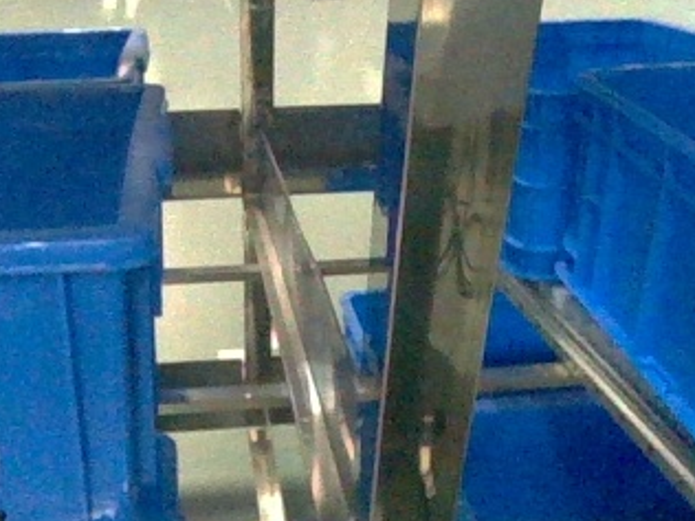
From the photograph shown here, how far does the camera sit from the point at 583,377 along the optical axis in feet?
2.245

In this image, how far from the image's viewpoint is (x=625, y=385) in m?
0.639

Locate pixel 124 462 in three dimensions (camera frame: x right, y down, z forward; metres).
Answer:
(-0.112, 0.101, 0.444)

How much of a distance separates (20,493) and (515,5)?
0.334 metres

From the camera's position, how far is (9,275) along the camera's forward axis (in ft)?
1.242

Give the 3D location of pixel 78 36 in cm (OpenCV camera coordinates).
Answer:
(-29.9, -25.0, 96.0)

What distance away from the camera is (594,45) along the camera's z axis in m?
1.125

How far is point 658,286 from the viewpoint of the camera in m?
0.575

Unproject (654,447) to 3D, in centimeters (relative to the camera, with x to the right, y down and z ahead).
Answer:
(19.7, 12.0, 59.5)

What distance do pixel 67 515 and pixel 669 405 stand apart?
362 mm

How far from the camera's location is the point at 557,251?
72.2 centimetres

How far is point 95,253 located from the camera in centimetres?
37.4

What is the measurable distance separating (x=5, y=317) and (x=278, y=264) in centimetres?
42.8

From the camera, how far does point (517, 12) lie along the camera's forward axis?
266mm

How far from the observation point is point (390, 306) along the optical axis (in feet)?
1.073

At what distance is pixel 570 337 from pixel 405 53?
47.4 cm
